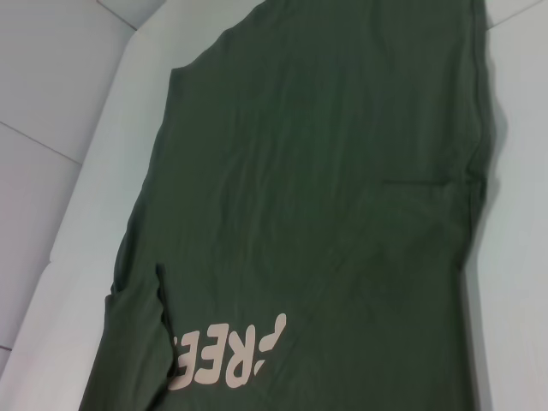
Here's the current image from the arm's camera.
So how far away from us is the surface at (x=384, y=368) in this picture? Round it.
32 cm.
Which is further into the scene, the surface at (x=524, y=104) or the surface at (x=235, y=367)?
The surface at (x=235, y=367).
Depth estimate for the surface at (x=429, y=125), please. Round it.
39 cm.
